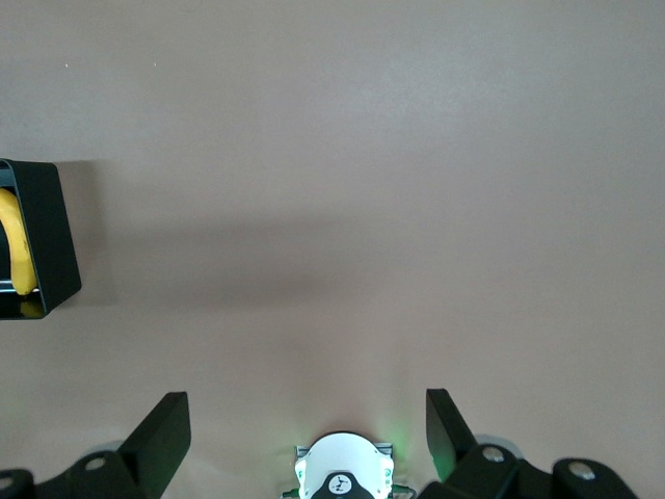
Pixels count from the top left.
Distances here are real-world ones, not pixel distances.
How far would I have to move to get from the spot at pixel (132, 402) to the spot at pixel (179, 429) in a straight line? Round it.
29in
Tell me the distance between the spot at pixel (486, 365) and the spot at pixel (365, 464). Round it.
11in
Need depth of the spot at pixel (323, 365) from the camera. Round it.
29in
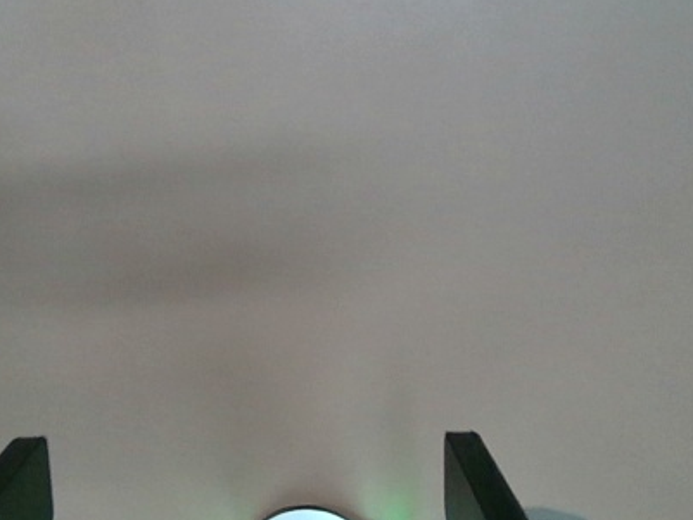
How far would I have to move to get from the spot at pixel (389, 398) to the spot at pixel (462, 35) in a straight line? Round it.
15in
Tell me the distance between the spot at pixel (438, 196) and the spot at pixel (261, 384). Round it.
11in
Need depth of the spot at pixel (261, 384) from the camera. Round it.
29in
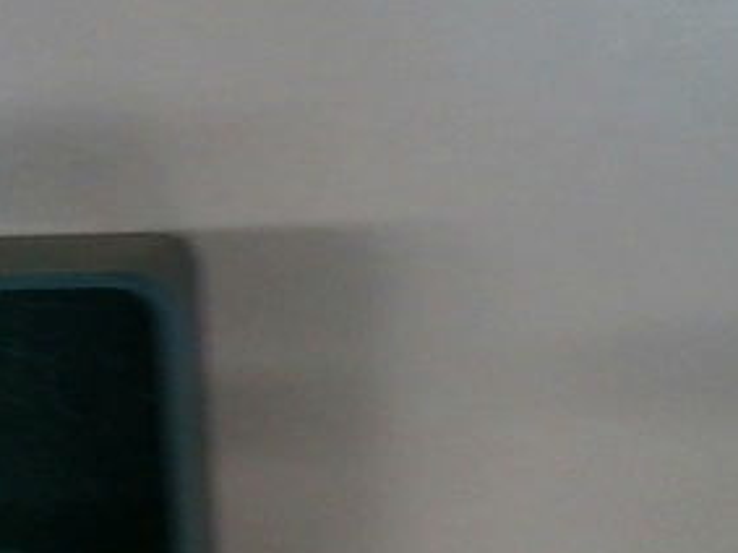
How far would I have to move to get from the spot at pixel (632, 311) to the spot at pixel (710, 332) in a straight line? Round it.
1in
Tell me the distance between the spot at pixel (551, 249) and the spot at pixel (577, 178). Round it.
1in
Need depth of the spot at pixel (577, 178) from the camera. Round it.
13in
